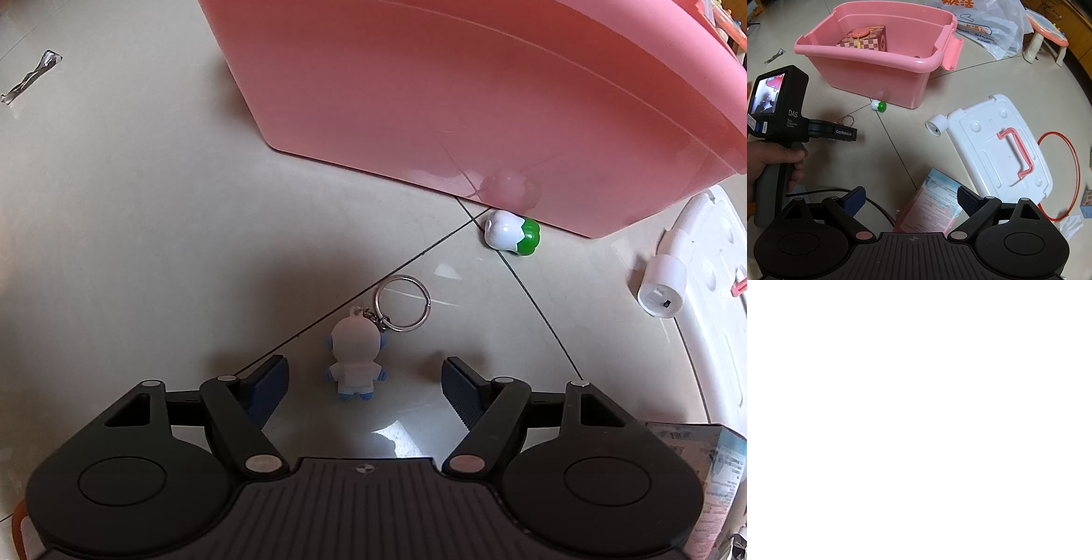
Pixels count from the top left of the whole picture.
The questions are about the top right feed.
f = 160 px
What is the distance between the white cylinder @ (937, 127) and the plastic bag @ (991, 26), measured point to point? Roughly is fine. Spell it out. Forty centimetres.
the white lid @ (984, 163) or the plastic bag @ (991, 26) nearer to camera The white lid.
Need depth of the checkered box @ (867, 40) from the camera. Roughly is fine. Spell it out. Twenty-three centimetres.
